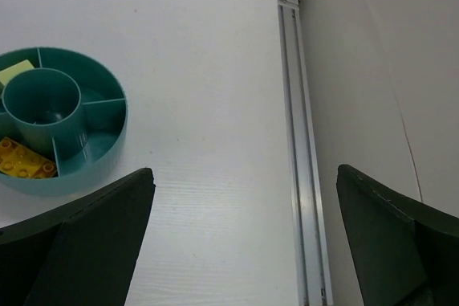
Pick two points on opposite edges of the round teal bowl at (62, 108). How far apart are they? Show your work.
Actual size ≈ 15.6 cm
Opposite edges: (62, 49), (62, 193)
Size in pixels = 193 − 49 = 144 px
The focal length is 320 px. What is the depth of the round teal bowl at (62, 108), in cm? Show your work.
Distance from the camera = focal length × actual size / size in pixels = 320 × 15.6 / 144 = 34.7 cm
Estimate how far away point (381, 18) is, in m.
0.50
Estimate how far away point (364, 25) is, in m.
0.53
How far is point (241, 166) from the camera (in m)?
0.47
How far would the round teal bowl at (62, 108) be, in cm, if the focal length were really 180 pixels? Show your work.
Distance from the camera = focal length × actual size / size in pixels = 180 × 15.6 / 144 = 19.5 cm
